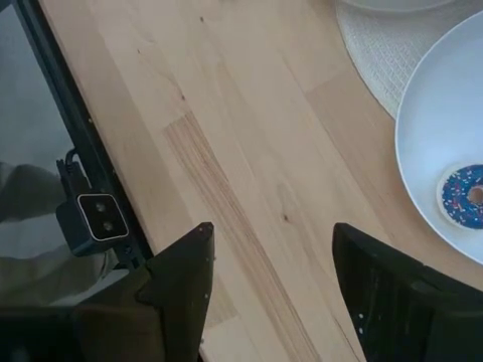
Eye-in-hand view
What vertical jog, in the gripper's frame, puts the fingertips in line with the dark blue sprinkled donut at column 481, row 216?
In gripper coordinates, the vertical correction needed to align with the dark blue sprinkled donut at column 481, row 216 is 4.7 cm down.
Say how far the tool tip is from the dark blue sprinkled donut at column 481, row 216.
The fingertips are 18.9 cm from the dark blue sprinkled donut at column 481, row 216.
